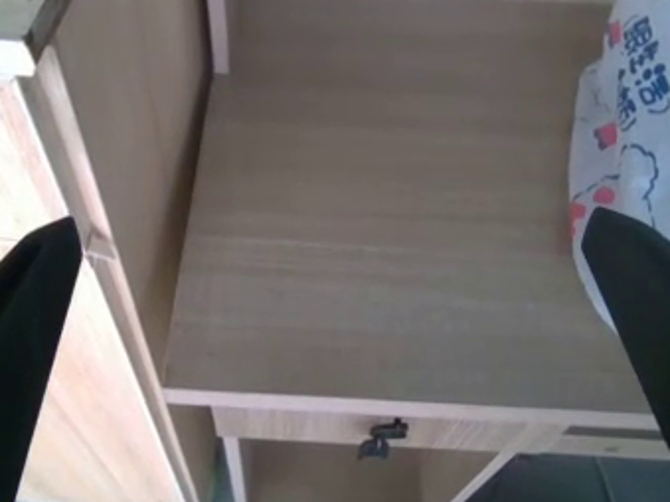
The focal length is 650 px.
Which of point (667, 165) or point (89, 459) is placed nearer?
point (667, 165)

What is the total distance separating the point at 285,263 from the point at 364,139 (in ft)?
0.507

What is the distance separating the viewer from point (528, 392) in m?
0.476

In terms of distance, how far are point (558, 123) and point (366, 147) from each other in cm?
18.7

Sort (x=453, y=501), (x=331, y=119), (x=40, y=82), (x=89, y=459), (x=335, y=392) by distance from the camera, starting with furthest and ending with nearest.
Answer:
(x=453, y=501) → (x=89, y=459) → (x=331, y=119) → (x=335, y=392) → (x=40, y=82)

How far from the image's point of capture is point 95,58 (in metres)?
0.336

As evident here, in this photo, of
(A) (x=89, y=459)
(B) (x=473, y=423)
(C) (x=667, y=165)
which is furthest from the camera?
(A) (x=89, y=459)

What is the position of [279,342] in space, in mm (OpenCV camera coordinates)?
(-43, 68, 476)

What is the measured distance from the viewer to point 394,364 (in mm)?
476

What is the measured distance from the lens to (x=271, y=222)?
1.768 feet

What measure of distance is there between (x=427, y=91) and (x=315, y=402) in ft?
1.102

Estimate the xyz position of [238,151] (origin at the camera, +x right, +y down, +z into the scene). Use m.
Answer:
(-0.088, -0.088, 0.579)

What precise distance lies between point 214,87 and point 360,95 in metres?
0.140

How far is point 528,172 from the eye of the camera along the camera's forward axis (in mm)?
599

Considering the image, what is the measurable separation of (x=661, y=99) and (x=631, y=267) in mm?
455

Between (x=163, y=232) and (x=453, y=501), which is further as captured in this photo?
(x=453, y=501)

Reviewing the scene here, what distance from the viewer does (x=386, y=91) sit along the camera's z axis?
2.108ft

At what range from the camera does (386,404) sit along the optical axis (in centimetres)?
46.2

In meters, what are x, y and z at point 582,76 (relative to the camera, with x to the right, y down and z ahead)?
(0.239, -0.171, 0.676)

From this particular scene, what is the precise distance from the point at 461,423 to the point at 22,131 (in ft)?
1.320

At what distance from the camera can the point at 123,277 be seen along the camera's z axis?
0.435m

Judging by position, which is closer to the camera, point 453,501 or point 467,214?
point 467,214

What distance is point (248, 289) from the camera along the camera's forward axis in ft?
1.639
